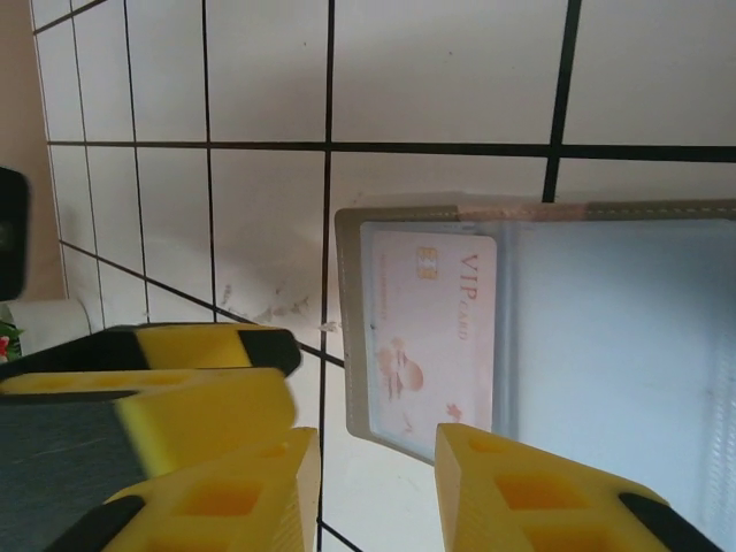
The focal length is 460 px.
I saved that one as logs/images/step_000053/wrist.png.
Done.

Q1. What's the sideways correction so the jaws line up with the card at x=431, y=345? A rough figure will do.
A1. 2 centimeters to the right.

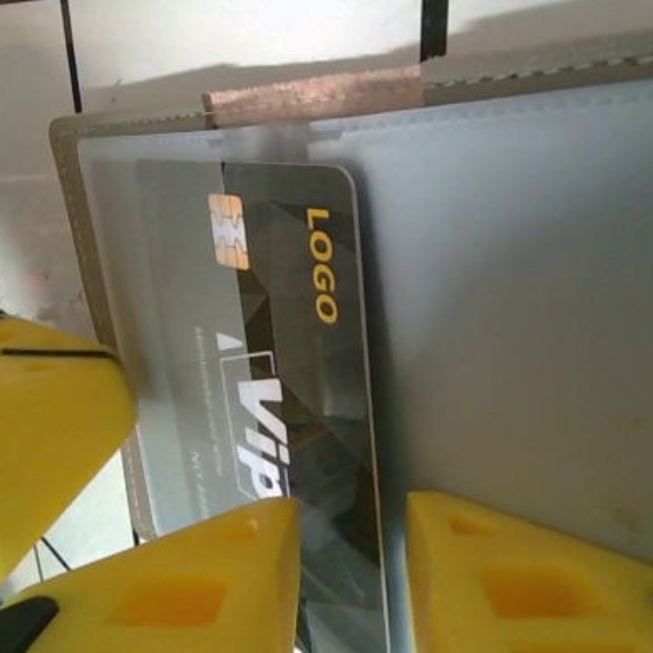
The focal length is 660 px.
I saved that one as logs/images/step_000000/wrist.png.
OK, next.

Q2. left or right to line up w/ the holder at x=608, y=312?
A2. Right.

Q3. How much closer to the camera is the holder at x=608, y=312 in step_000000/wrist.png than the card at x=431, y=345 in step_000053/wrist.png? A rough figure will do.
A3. 10 centimeters.

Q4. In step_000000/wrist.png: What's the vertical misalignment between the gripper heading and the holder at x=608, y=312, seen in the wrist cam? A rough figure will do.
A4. 4 centimeters up.

